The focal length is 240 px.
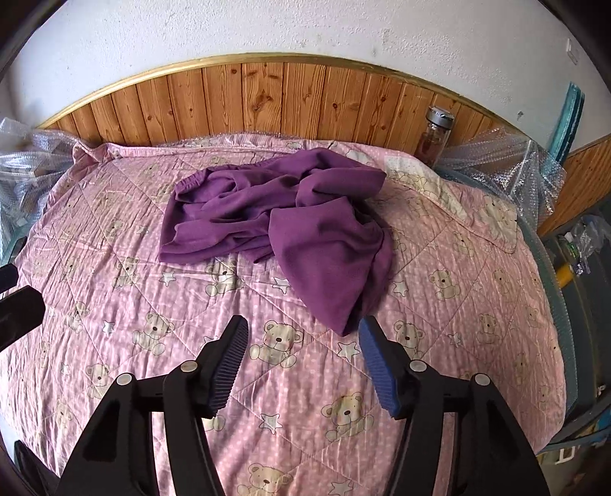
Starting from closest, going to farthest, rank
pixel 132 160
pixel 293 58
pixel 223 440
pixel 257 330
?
pixel 223 440 → pixel 257 330 → pixel 293 58 → pixel 132 160

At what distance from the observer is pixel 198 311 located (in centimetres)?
28.4

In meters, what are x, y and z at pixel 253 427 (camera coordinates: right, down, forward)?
(-0.055, 0.189, 0.209)

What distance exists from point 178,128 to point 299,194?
0.422 metres

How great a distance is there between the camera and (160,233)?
34.9 centimetres

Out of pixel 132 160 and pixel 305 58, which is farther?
pixel 132 160

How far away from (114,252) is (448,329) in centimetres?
56.8

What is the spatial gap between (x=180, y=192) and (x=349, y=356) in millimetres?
364

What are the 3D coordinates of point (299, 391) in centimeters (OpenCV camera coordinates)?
(-0.4, 15.2, 23.8)

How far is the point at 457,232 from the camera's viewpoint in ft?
1.338

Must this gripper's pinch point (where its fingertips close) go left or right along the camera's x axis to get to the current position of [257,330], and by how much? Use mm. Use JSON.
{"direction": "left", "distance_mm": 57}

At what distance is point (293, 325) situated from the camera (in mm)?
285

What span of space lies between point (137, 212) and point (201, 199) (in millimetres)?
146

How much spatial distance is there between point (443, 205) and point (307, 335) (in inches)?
15.31

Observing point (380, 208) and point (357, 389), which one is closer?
point (357, 389)

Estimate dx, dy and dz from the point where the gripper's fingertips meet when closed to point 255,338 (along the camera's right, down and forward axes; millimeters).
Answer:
(-59, 62, 143)

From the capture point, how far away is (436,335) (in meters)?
0.285

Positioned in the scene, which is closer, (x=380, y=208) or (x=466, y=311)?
(x=466, y=311)

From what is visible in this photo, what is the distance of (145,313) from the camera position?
27.1cm

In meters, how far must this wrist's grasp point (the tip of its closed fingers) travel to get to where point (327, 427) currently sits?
0.179

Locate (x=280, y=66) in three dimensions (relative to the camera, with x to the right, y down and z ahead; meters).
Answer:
(-0.048, -0.410, 0.372)

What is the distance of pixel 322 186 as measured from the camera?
0.303 meters

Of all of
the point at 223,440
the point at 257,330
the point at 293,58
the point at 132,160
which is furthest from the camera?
the point at 132,160

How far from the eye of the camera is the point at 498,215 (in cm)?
45.0

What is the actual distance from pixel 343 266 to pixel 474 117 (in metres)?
0.597

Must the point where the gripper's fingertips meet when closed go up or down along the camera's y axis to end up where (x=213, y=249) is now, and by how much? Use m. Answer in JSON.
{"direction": "up", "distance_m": 0.050}

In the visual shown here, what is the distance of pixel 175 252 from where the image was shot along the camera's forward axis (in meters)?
0.293
